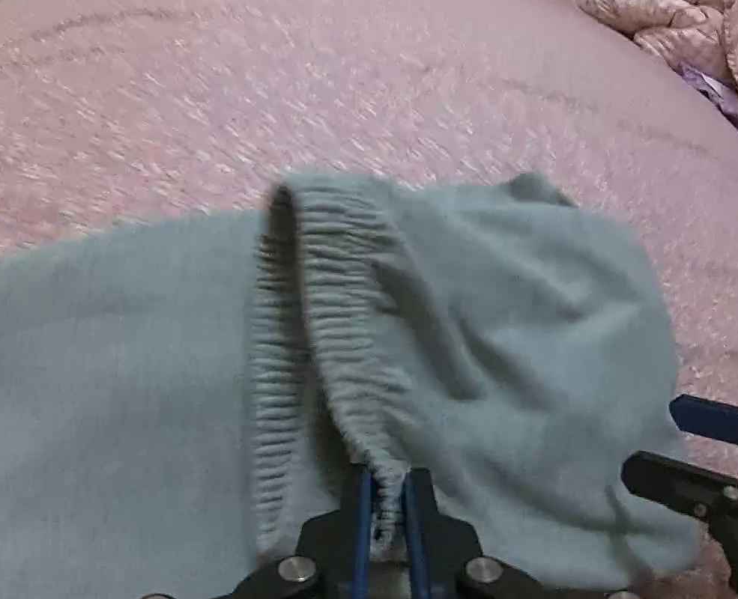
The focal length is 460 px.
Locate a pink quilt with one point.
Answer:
(700, 15)

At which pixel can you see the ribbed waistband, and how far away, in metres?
(324, 269), 0.153 metres

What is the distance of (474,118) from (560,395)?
9.55 inches

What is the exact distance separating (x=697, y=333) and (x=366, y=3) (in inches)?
18.64

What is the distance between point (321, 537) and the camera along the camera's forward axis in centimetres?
8.8

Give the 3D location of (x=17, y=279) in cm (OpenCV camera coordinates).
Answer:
(-15.5, -1.4, 16.1)

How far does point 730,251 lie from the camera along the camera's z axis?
355 mm

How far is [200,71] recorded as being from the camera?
280 mm

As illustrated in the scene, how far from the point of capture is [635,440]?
0.547ft

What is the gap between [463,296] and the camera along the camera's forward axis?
0.17m

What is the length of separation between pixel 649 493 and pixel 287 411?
0.13 meters

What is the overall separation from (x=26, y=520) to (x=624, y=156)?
0.50 m

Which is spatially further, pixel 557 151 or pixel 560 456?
pixel 557 151

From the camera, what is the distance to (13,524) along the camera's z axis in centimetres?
11.4

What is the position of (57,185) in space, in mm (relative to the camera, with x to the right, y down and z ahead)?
(-163, -65, 198)

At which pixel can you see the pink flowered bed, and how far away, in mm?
(324, 37), 359 mm

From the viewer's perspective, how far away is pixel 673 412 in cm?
16.6

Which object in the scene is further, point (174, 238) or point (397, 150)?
point (397, 150)

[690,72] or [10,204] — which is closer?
[10,204]

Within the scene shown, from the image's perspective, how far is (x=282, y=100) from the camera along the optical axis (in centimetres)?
27.3
